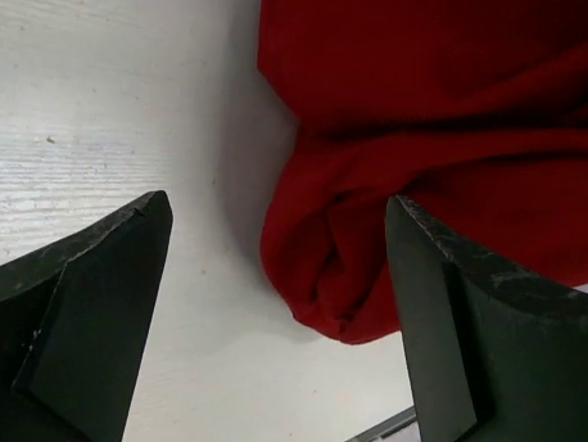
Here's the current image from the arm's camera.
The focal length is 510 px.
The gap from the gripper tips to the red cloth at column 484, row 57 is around 5 inches.
